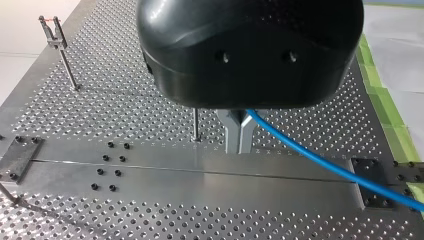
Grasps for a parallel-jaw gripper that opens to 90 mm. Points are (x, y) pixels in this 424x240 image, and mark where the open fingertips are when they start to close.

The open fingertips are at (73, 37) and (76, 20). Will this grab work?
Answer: No

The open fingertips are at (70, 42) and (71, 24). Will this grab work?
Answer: No

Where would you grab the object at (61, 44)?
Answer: [[36, 31], [71, 30]]

